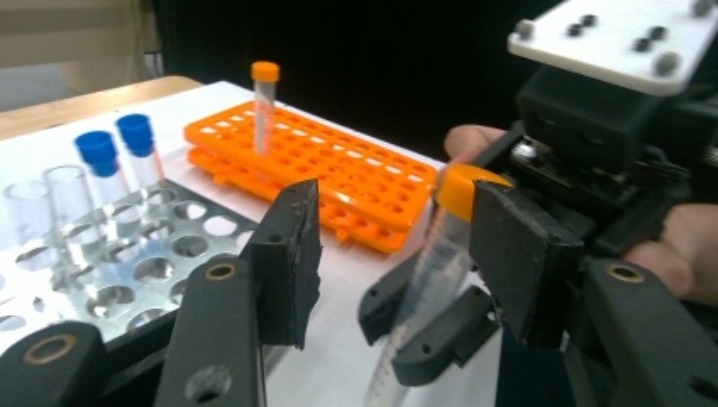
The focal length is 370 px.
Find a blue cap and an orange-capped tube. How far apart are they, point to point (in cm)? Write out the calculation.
Blue cap: at (132, 124), depth ≈ 19.3 cm
Orange-capped tube: at (265, 70), depth ≈ 30.2 cm
Difference in the image plane ≈ 8.0 cm
Depth difference = 30.2 - 19.3 = 10.9 cm
Straight-line distance = sqrt(difference in the image plane^2 + depth difference^2) = sqrt(8.0^2 + 10.9^2) = 13.5 cm
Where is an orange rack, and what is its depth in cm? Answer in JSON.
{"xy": [375, 182], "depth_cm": 34.9}
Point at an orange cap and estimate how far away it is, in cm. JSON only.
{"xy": [454, 195], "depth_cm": 10.8}
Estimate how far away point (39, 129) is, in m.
0.424
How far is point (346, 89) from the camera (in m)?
1.211
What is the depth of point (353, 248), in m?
0.341
